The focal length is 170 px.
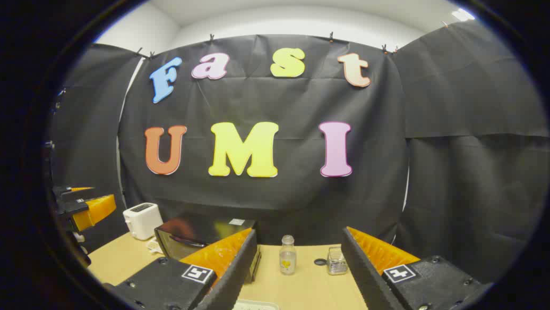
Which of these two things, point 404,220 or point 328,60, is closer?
point 404,220

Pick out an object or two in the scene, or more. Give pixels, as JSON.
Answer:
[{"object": "small clear bottle", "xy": [288, 254]}, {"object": "wire mesh holder", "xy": [337, 260]}]

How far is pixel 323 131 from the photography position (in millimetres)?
836

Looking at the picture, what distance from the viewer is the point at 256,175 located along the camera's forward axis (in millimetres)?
854

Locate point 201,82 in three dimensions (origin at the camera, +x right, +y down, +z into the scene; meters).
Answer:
(-0.467, -0.512, 0.895)

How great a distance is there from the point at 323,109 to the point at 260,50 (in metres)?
0.65

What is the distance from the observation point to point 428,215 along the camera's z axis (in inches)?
20.66

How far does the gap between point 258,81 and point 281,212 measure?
0.85 metres

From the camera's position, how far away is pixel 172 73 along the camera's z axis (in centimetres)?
86.9

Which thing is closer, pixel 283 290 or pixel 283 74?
pixel 283 290

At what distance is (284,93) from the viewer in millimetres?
903

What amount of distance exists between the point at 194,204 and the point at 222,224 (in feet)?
1.07

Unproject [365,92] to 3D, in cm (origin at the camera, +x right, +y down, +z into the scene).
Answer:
(52.3, -43.8, 84.9)

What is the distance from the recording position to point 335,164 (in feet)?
2.66

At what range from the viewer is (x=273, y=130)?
87.2 cm

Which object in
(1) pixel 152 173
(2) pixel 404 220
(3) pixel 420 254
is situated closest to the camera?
(3) pixel 420 254

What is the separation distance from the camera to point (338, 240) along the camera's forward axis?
2.541ft

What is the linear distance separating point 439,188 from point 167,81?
66.86 inches
